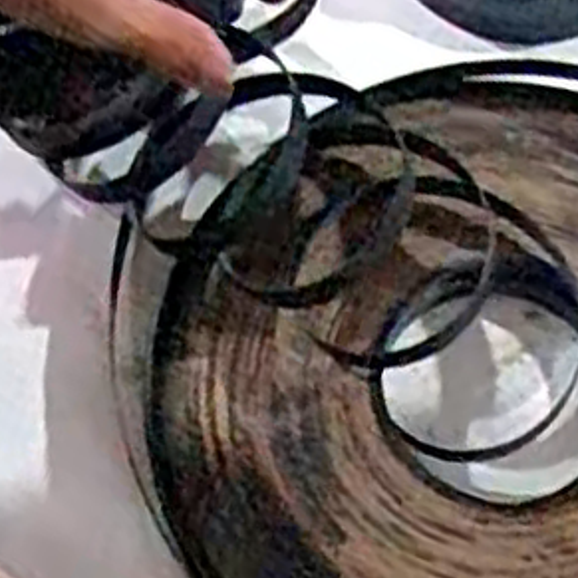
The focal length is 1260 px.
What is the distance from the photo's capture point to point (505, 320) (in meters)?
0.571

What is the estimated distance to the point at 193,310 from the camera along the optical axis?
0.561m

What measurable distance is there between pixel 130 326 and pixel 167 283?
0.084ft

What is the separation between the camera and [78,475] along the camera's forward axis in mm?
550

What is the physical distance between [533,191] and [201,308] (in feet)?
0.533

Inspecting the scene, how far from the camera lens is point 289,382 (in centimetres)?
54.5

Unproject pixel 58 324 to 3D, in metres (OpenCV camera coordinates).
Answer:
(-0.103, 0.016, 0.576)

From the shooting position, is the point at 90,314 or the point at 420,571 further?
the point at 90,314

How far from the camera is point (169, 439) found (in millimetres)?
549

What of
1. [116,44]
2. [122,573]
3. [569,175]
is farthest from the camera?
[569,175]

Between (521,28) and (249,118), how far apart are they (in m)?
0.141

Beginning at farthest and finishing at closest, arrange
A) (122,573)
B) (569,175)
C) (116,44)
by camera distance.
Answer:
(569,175) > (122,573) > (116,44)

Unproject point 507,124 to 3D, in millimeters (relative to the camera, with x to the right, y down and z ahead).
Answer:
(102, -76, 588)

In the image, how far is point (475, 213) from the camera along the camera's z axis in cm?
56.4

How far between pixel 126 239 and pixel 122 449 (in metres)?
0.094

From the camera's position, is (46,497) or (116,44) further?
(46,497)

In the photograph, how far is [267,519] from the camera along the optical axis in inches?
20.86

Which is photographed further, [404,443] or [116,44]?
[404,443]

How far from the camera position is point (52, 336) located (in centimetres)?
57.6

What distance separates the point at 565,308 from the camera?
56.0 centimetres

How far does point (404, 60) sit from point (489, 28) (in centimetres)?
4.7

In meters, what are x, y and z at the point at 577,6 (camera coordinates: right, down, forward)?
(0.140, -0.136, 0.614)

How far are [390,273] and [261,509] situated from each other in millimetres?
118
